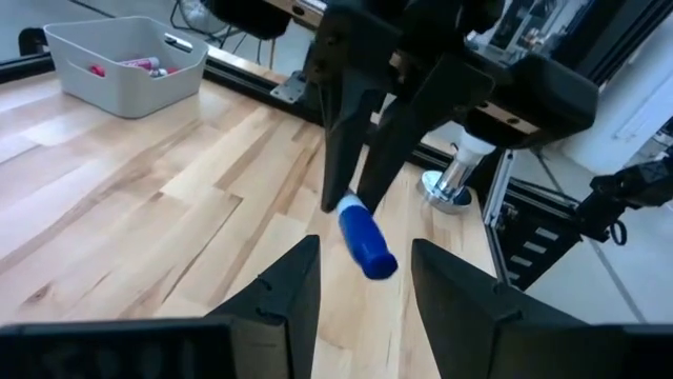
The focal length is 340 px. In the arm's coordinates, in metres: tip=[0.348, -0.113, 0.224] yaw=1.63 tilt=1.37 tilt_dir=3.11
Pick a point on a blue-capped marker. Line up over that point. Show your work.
Blue-capped marker: at (365, 242)
Going straight down, the gripper lands at: (371, 252)
Offset right in the image ≈ -0.006 m
Offset up in the image ≈ -0.008 m (measured in the arm's xy plane; from this camera angle, the point appears above the landing spot)
Image right, in the arm's axes = (cos(yaw), sin(yaw)) = (cos(1.63), sin(1.63)) = (-0.059, 0.998)
Image up, in the arm's axes = (-sin(yaw), cos(yaw)) = (-0.998, -0.059)
Move = offset right × image right + offset up × image up = -0.006 × (-0.059, 0.998) + (-0.008) × (-0.998, -0.059) = (0.008, -0.006) m
Goal = tip + move = (0.348, -0.113) + (0.008, -0.006) = (0.356, -0.119) m
Length of the move = √(0.008² + (-0.006)²) = 0.010 m
Lined up before the move (within 0.02 m)? 0.010 < 0.02, so yes
